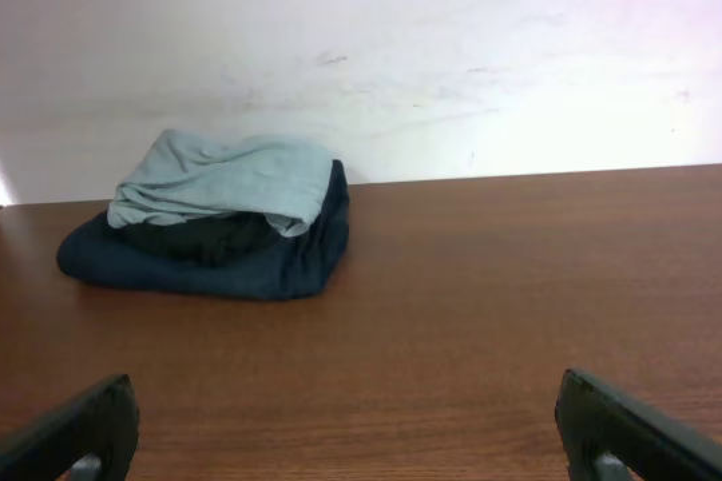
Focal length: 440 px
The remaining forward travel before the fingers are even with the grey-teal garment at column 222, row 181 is 13.7 inches.
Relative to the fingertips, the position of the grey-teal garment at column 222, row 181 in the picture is higher.
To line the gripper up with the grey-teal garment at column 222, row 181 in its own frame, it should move 5.1 inches to the left and 2.6 inches down.
